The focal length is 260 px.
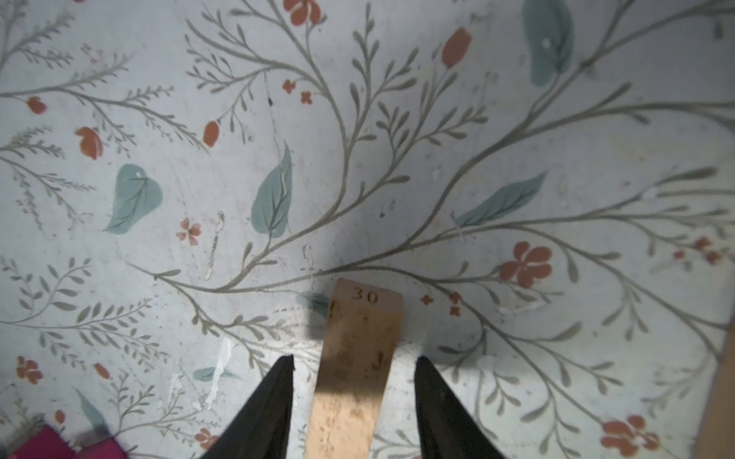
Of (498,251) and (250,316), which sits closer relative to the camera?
(498,251)

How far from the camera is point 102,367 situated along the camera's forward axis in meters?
0.129

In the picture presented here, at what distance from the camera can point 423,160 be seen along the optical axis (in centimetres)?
8.4

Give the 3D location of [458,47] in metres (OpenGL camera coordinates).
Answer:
(0.030, 0.049, -0.075)

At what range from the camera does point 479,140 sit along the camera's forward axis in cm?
8.0

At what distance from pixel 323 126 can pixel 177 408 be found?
146 millimetres

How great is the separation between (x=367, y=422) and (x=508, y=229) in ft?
0.267

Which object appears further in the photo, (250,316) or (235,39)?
(250,316)

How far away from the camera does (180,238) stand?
0.105 m

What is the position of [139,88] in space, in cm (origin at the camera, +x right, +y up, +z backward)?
(-7.8, 4.6, -9.3)

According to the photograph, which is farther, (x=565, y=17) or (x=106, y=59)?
(x=106, y=59)

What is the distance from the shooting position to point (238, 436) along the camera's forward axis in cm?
6.1

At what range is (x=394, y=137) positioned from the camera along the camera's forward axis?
0.084m

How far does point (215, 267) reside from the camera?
10.6 centimetres

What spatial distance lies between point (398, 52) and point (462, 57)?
0.062ft

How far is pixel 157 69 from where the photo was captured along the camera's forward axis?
9.0 centimetres

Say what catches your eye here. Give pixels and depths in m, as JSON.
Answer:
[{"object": "lone tan block", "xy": [359, 318], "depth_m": 0.085}]

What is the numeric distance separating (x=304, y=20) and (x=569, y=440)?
0.170 metres
